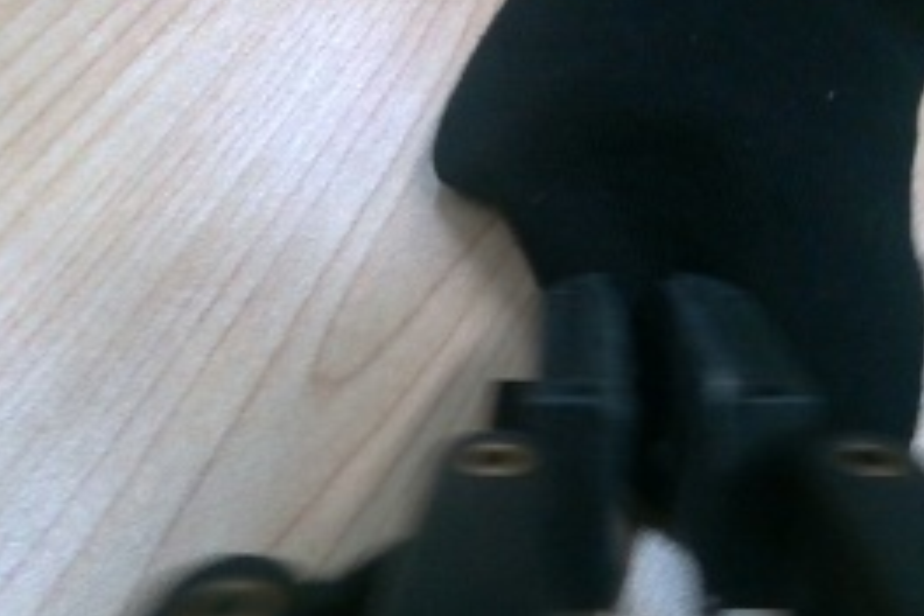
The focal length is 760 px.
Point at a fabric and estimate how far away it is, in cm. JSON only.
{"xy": [677, 131], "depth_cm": 11.4}
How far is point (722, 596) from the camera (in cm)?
7.8
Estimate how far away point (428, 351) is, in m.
0.111
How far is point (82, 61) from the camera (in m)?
0.118
